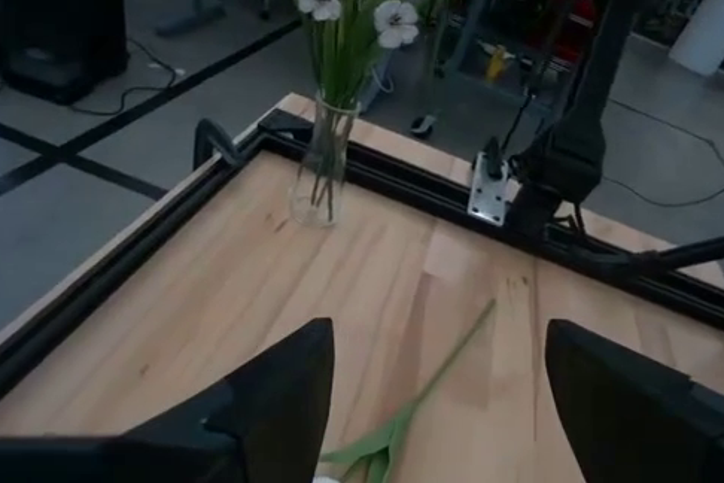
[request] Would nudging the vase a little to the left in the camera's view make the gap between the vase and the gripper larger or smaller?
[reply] larger
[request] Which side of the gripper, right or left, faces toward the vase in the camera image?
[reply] left
